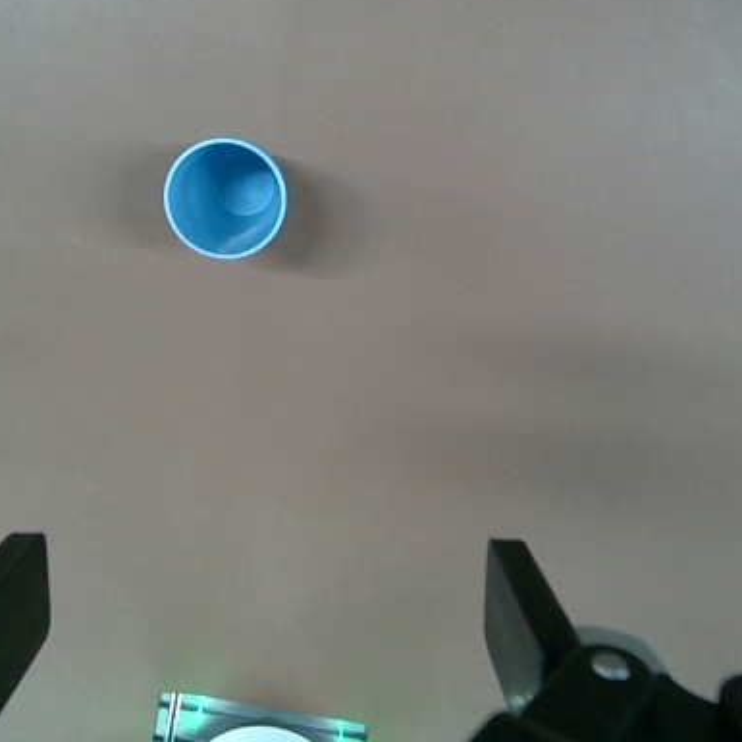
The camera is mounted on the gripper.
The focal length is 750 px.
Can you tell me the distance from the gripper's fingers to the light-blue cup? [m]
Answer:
0.442
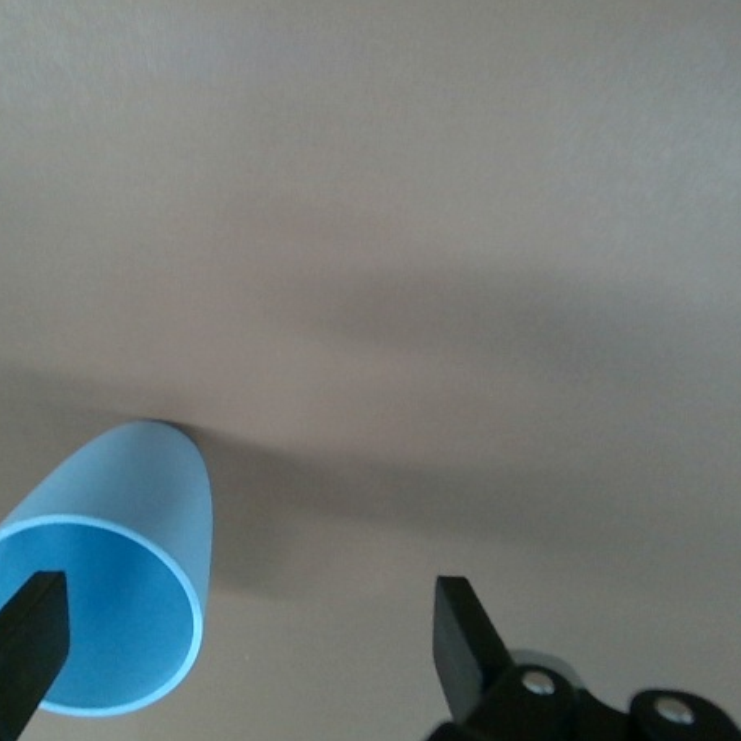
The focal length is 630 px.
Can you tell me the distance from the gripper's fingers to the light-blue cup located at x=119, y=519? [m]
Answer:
0.056
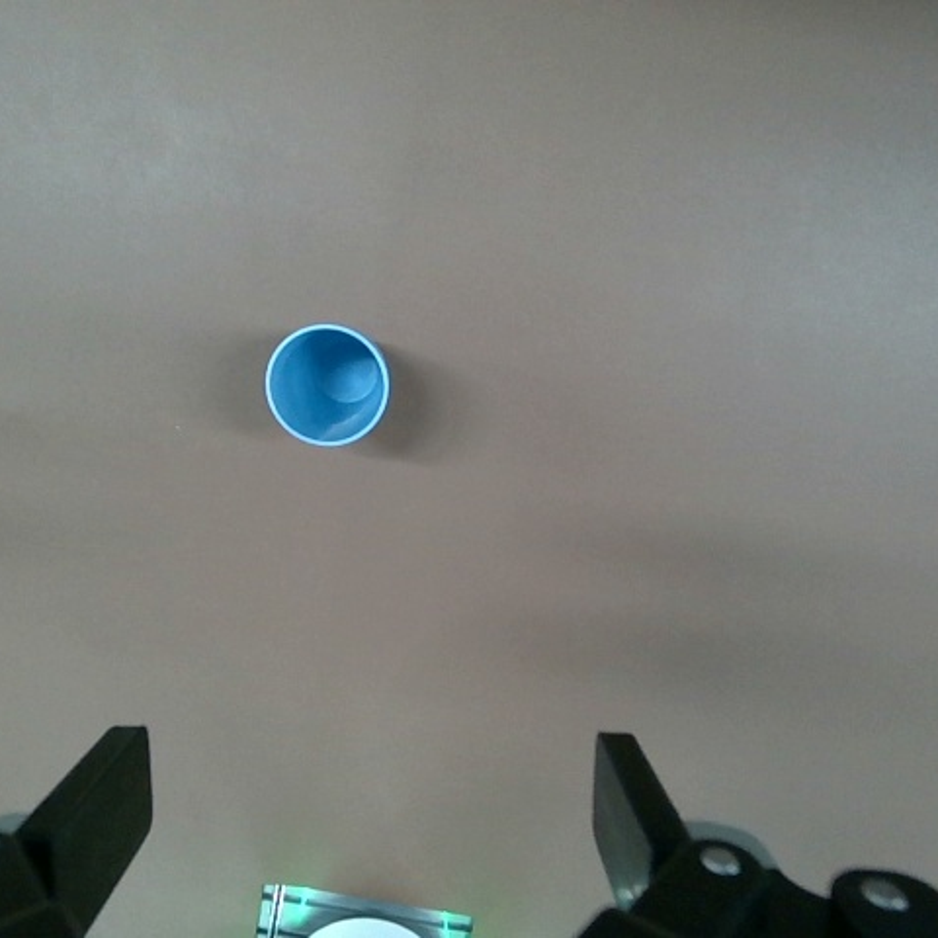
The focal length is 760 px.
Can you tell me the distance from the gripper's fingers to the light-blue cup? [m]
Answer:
0.445
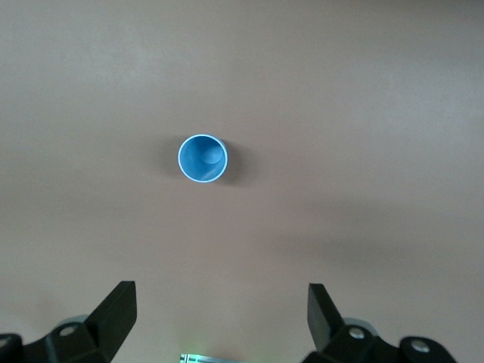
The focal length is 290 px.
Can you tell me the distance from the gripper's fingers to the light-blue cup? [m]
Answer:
0.426
